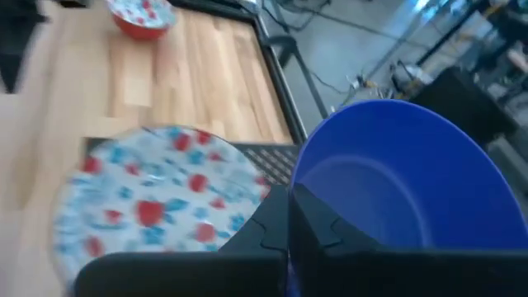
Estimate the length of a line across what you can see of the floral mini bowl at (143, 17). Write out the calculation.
Real size: about 10.1 cm
Edge pixels: (114, 20), (174, 20)
Size in the image = 174 - 114 = 60 px
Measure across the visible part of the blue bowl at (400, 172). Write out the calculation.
Real size: about 10.8 cm
Edge pixels: (322, 123), (518, 248)
Size in the image = sqrt((518 - 322)^2 + (248 - 123)^2) = 232 px
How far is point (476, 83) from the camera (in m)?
2.022
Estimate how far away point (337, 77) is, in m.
2.503
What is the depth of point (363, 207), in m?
0.150
